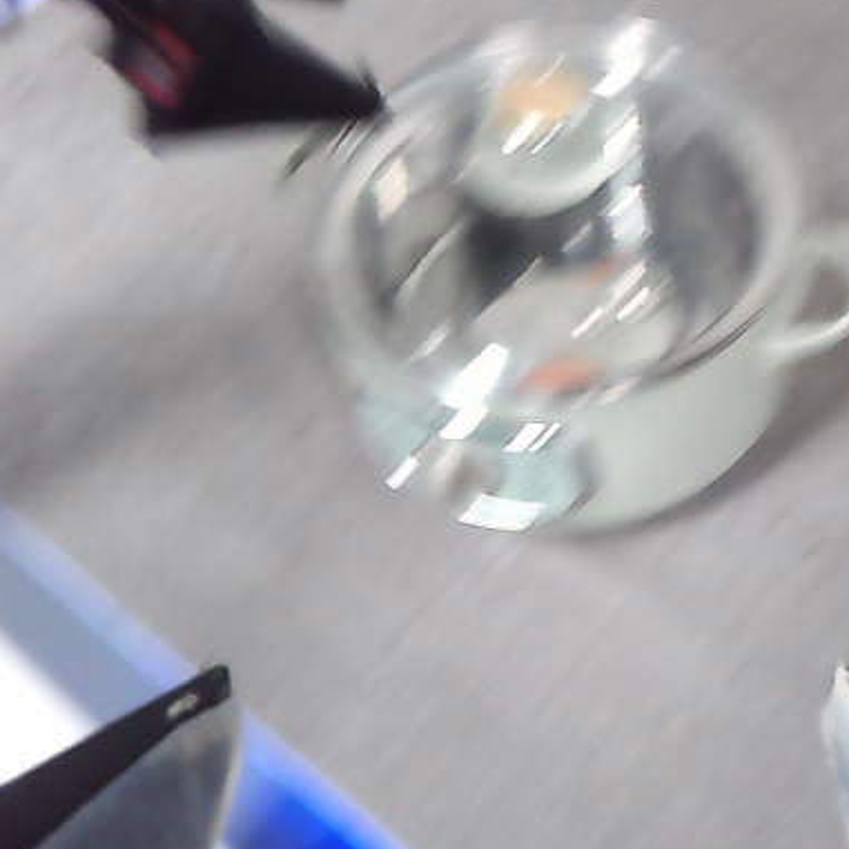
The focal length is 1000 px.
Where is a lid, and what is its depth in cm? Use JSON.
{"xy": [460, 255], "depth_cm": 59.4}
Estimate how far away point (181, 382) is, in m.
0.620
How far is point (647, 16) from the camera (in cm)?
75.2
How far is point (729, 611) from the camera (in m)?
0.514
